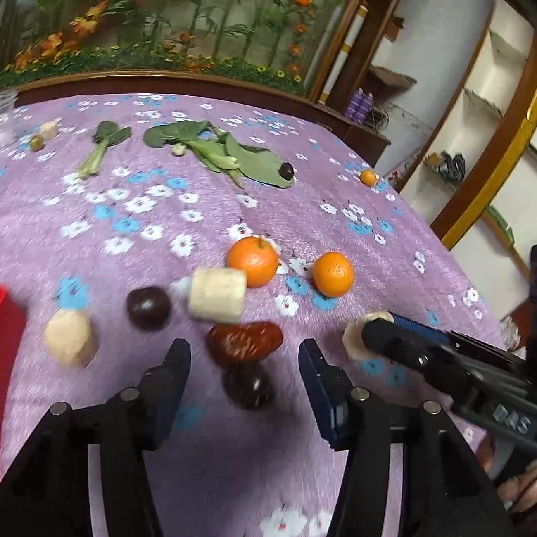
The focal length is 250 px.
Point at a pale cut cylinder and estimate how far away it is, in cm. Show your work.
Position in the image: (217, 293)
Edge pixels: (213, 321), (221, 267)
Apparent size = √((221 − 213)² + (321 − 267)²) = 55 px
Actual size ≈ 3.1 cm
Depth = focal length × actual size ÷ apparent size = 250 × 3.1 ÷ 55 = 14.1 cm
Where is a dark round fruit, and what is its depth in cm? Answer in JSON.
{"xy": [148, 305], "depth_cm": 13.3}
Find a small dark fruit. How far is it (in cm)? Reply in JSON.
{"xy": [286, 170], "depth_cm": 31.0}
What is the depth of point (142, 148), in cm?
27.5
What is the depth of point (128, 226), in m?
0.187
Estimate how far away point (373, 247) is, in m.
0.278
